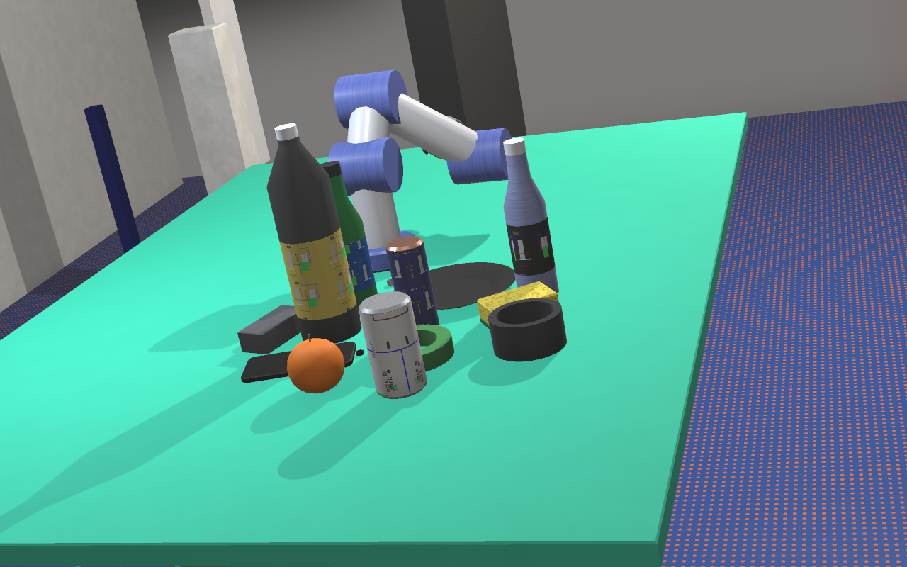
Could you estimate how far the block at [270, 331] is from the camera, in centimeters?
177 cm or so.
How far away does the surface at [536, 251] sit from the point where this was shot, in centimeters?
Approximately 175 cm.
The bottle at [527, 222] vs the surface at [144, 62]: is the first one farther from the camera?
No
Judging from the image, how far is the surface at [500, 278] from the can at [413, 276], in centimeters?
Straight line: 21 cm.
What's the distance from my viewpoint to the can at [413, 276], in centimeters?
Around 169 cm.
Is the surface at [401, 317] located more distant from the camera compared to the surface at [500, 278]?
No
The surface at [677, 271] is how far from the camera, in centimeters?
Looks like 179 cm.
